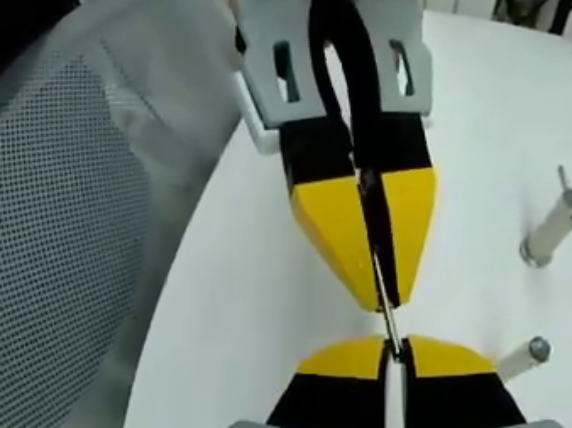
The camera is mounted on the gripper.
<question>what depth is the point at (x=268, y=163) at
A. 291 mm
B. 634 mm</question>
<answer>A.</answer>
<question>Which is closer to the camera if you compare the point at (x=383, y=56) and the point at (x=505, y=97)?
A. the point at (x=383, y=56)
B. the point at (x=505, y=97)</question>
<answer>A.</answer>
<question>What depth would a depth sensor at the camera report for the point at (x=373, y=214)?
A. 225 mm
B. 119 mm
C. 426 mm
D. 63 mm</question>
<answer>B.</answer>
